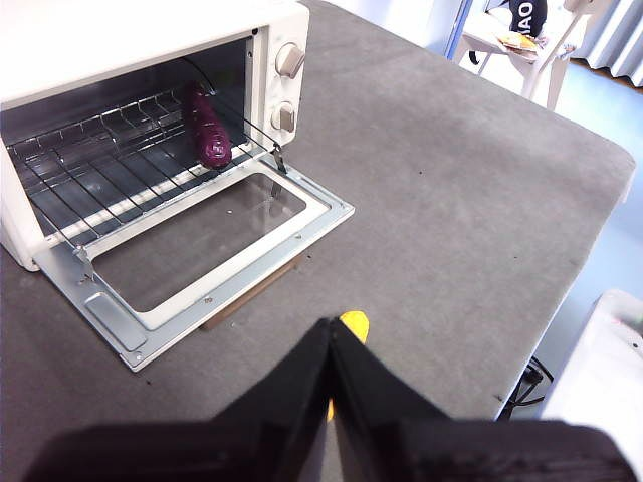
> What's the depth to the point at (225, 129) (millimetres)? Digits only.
599
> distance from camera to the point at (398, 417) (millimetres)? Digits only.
79
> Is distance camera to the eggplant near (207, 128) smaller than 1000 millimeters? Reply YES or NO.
YES
